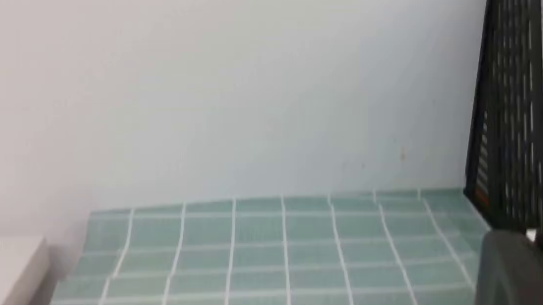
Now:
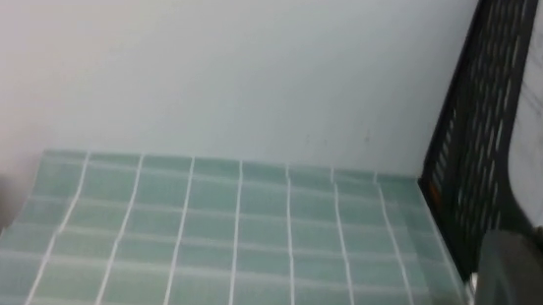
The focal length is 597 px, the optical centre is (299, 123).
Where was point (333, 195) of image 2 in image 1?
[379, 213]
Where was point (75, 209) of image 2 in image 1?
[126, 255]
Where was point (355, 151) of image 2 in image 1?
[393, 171]
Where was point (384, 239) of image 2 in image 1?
[436, 248]
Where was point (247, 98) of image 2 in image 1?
[279, 130]
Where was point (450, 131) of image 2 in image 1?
[484, 133]
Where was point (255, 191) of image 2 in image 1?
[299, 220]
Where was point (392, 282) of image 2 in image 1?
[452, 284]
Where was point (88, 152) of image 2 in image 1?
[132, 209]
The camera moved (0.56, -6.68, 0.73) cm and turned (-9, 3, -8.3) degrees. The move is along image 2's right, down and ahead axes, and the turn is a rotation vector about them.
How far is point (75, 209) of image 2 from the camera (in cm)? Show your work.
Same point in image 1: (126, 255)
Lens distortion: small
Corrected for the turn = (126, 255) rotated by (9, -3, 8.3) degrees = (85, 133)
Shift in y = 133 - 209 = -76 px
Pixels from centre = 133 - 123 = 10 px
Depth = (focal length * move down - pixels from centre * move ahead) / shift = (597 * (-6.68) - 10 * 0.73) / (-76) = (-3987.96 - 7.3) / (-76) = -3995.26 / (-76) = 52.6 cm
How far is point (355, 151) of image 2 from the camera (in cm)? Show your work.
Same point in image 1: (393, 171)
Lens distortion: small
Corrected for the turn = (393, 171) rotated by (9, -3, 8.3) degrees = (360, 88)
Shift in y = 88 - 151 = -63 px
Pixels from centre = 88 - 123 = -35 px
Depth = (focal length * move down - pixels from centre * move ahead) / shift = (597 * (-6.68) - (-35) * 0.73) / (-63) = (-3987.96 - (-25.55)) / (-63) = -3962.41 / (-63) = 62.9 cm
